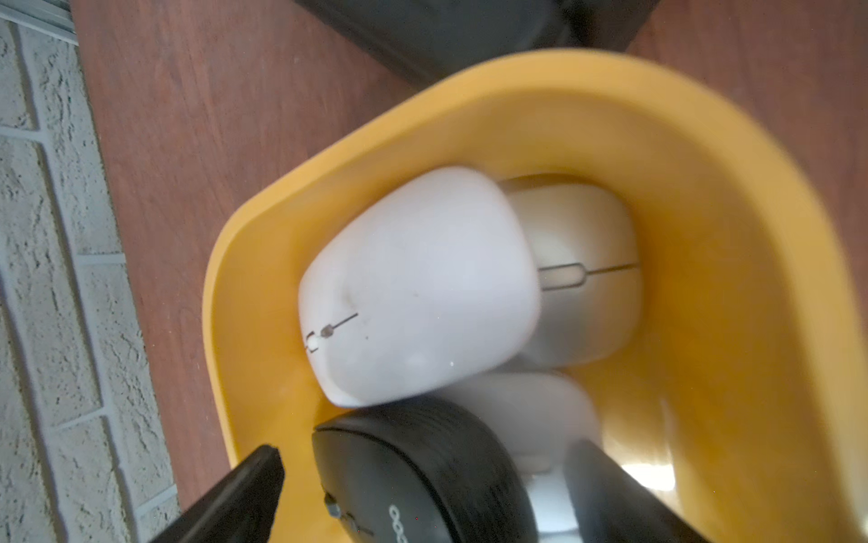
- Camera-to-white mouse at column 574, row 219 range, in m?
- 0.096 metres
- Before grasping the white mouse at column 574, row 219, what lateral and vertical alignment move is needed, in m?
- right 0.046 metres / up 0.061 metres
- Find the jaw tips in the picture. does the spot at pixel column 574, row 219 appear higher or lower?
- higher
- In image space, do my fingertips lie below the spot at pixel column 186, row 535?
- no
